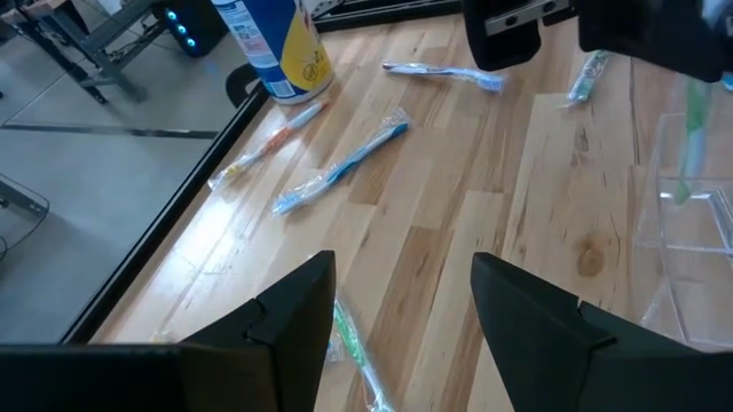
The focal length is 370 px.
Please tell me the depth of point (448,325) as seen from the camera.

About 29.1 cm from the camera.

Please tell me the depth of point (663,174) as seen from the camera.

About 30.8 cm from the camera.

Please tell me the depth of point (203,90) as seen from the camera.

About 291.9 cm from the camera.

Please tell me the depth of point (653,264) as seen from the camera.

About 26.8 cm from the camera.

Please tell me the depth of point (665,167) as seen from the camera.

About 31.0 cm from the camera.

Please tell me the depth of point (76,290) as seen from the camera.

About 192.0 cm from the camera.

